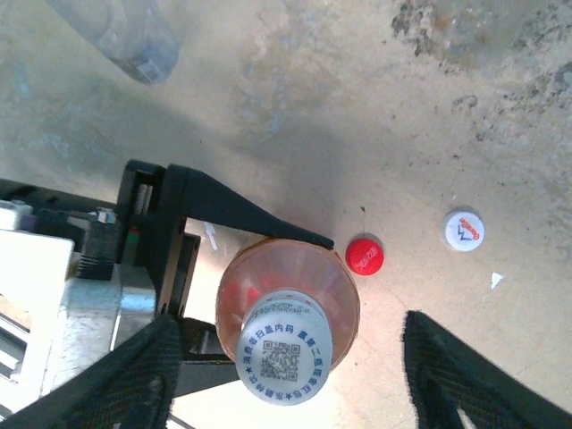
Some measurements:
- If the gripper needs to reach the red cap at pixel 365,256, does it go right or left from the camera's viewpoint?
- right
- If a robot misplaced the red cap at pixel 365,256 onto the white cap at pixel 463,230's location, which direction in the image fixes it, left or right?
- left
- If I poke the right side of the pale bluish-white cap at pixel 284,362, as seen in the image, does it move closer to the white cap at pixel 463,230?
- no
- Suppose a leash fixed at the camera lets a toy go as far as the pale bluish-white cap at pixel 284,362 at most. Could the toy get to the white cap at pixel 463,230?
- no
